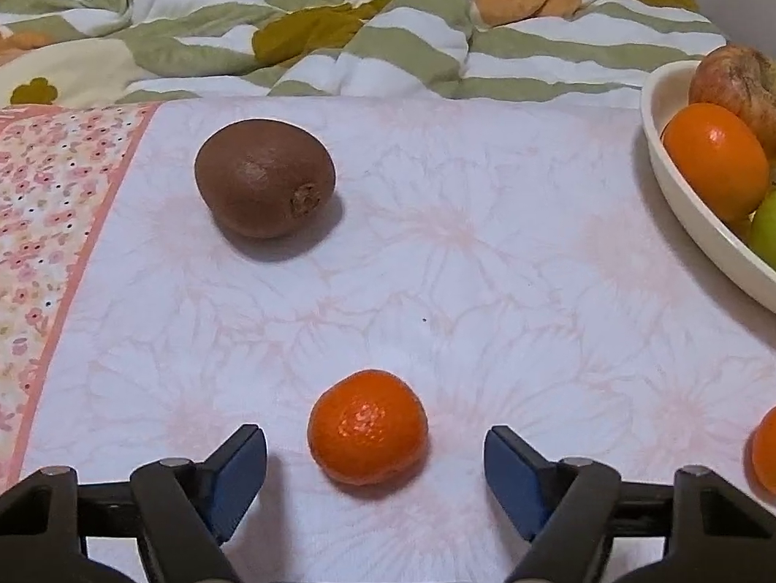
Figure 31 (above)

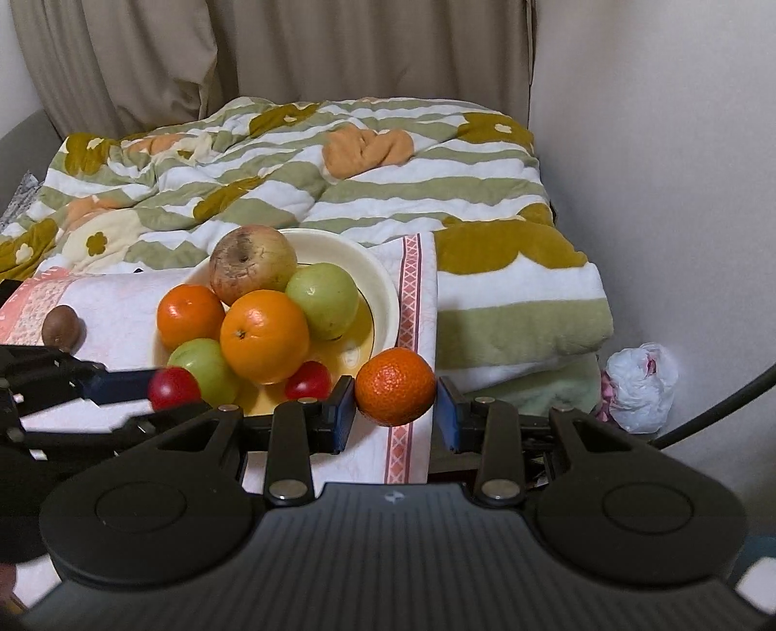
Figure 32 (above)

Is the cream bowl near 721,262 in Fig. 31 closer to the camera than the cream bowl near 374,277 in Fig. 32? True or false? true
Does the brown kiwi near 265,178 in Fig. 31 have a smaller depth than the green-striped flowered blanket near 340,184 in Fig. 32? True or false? true
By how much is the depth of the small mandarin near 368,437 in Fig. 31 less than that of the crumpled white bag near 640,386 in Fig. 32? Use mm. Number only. 341
